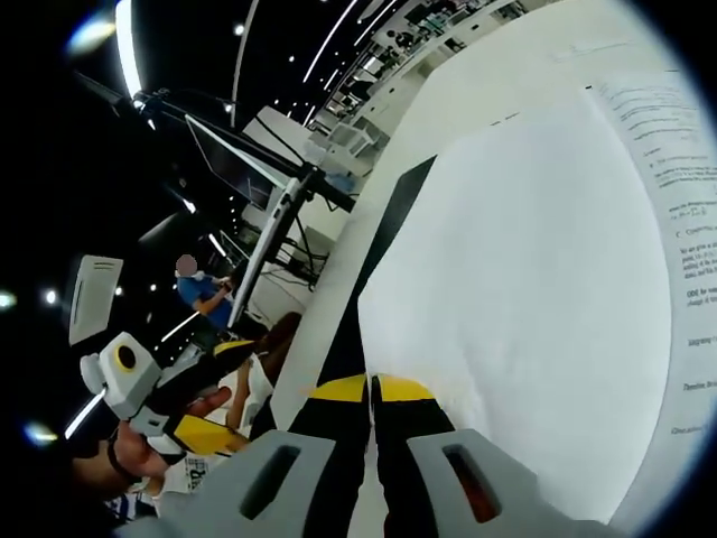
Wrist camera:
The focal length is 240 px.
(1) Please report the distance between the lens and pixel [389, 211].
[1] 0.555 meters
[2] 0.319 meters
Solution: 2
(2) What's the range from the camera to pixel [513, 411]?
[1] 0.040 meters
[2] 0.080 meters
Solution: 2
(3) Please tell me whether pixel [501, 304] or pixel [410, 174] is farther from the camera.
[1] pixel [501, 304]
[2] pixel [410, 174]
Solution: 2
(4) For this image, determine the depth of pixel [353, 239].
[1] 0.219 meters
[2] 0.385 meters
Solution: 2
